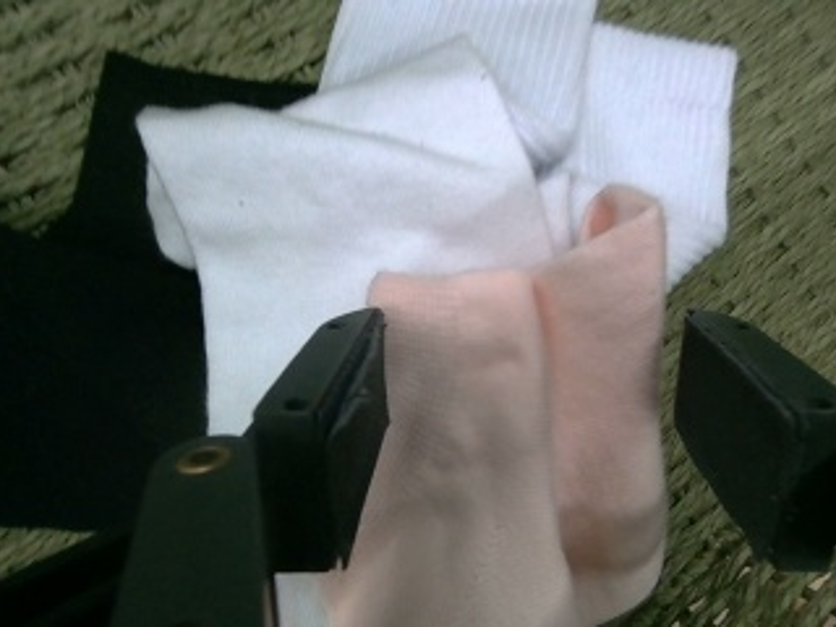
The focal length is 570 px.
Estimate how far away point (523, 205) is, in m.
0.131
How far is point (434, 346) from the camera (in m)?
0.106
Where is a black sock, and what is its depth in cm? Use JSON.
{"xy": [43, 353], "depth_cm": 12.5}
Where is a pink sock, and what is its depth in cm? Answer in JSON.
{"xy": [539, 432], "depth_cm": 10.2}
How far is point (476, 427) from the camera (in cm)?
10.4
